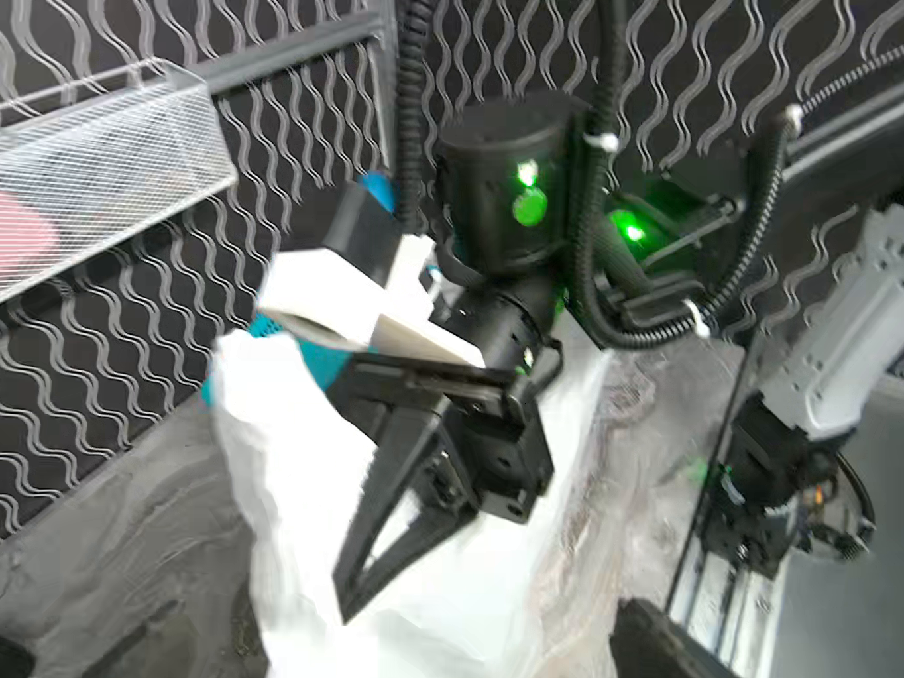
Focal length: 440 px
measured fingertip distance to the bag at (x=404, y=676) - 10 cm.
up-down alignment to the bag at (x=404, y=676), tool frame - 9 cm down.
